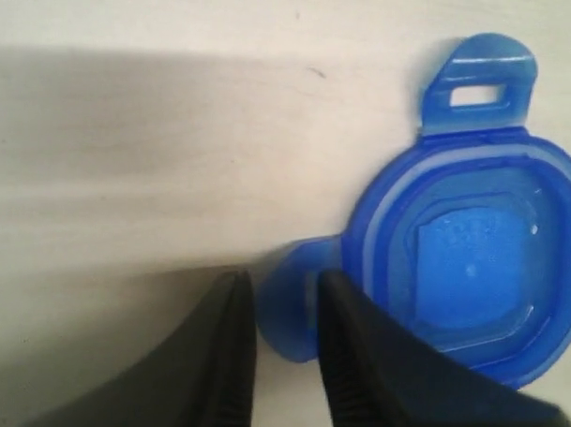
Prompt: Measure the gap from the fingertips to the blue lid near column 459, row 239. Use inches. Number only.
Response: 2.2

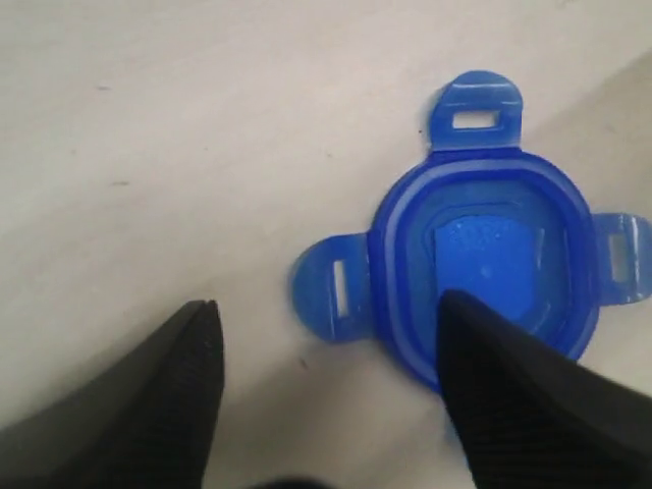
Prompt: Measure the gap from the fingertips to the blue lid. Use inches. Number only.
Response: 3.2

